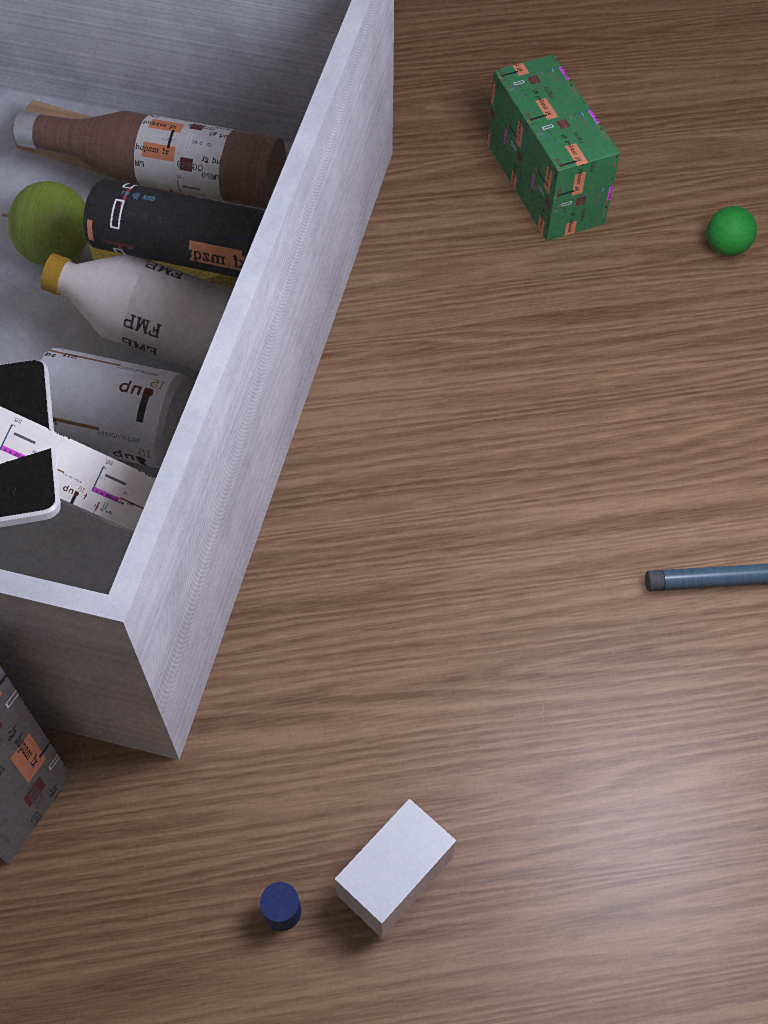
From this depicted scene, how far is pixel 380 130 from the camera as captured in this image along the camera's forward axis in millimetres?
1080

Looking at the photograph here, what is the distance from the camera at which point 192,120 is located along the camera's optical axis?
3.836ft

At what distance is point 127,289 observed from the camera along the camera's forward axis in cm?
95.5

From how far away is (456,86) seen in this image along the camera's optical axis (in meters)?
1.204

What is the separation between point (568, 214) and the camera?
42.66 inches

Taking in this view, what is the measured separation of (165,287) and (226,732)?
340 millimetres

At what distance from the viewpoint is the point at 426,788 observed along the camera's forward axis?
0.855m

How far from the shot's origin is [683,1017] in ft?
2.563

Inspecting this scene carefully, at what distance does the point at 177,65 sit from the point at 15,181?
0.180 meters

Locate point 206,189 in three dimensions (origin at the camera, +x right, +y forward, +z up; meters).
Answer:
(-0.149, 1.059, 0.272)

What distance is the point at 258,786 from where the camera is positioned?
855 millimetres

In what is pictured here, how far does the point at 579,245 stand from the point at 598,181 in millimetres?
62

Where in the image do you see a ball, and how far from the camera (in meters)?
[731, 230], 1.064 meters

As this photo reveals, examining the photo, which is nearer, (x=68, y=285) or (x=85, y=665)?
(x=85, y=665)

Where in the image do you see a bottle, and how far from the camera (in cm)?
[142,304], 95.6 cm

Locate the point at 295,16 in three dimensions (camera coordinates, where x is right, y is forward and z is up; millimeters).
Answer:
(-73, 1039, 409)

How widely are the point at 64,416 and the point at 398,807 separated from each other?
37.6 cm

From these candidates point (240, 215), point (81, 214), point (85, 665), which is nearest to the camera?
point (85, 665)

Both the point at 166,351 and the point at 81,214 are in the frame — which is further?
the point at 81,214
